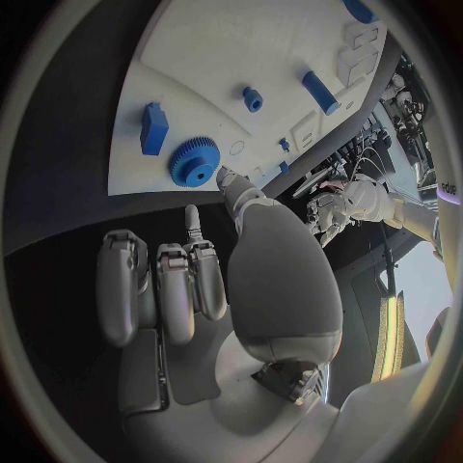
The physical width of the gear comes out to 0.056 m.
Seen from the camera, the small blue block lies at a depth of 0.061 m.
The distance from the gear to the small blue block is 0.064 m.
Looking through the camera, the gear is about 0.124 m away.
